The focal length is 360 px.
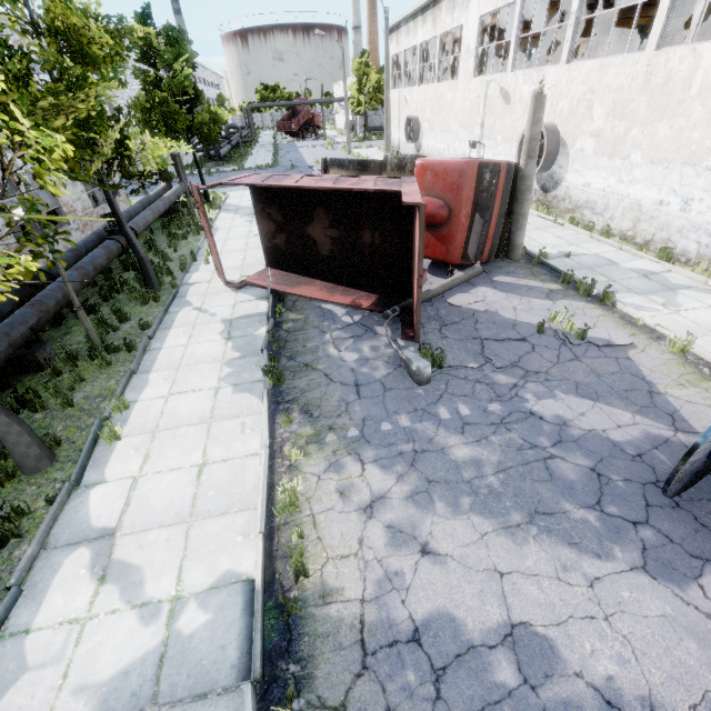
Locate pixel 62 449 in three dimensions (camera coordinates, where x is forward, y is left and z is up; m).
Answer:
(6.39, 5.26, -1.69)

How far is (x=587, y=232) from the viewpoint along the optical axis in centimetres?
1350

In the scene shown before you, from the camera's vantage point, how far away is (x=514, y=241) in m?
11.7

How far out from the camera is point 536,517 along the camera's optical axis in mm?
4820

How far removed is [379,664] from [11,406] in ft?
27.0

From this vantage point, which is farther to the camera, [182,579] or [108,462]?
[108,462]

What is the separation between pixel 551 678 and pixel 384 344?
241 inches

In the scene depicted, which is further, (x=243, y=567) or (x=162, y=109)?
(x=162, y=109)

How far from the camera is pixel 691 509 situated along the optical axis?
4.77 meters

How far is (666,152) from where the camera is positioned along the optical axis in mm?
10945

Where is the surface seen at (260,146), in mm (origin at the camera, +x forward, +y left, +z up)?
(55656, 14871, 32785)

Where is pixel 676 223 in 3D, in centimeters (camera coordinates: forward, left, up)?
(1098, -990, 407)

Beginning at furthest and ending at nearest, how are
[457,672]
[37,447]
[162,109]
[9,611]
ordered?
[162,109]
[37,447]
[9,611]
[457,672]

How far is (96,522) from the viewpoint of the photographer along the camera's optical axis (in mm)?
5129

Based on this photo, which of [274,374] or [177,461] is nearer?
[177,461]

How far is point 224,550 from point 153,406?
374 cm

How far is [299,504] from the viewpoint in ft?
17.1

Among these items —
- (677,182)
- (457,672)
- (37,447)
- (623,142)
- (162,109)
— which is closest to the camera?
(457,672)

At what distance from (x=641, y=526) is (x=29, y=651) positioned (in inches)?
294

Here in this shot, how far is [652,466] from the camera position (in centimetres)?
534

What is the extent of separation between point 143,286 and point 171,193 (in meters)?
10.4

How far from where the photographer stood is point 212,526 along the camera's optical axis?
5.02m

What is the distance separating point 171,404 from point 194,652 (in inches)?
176
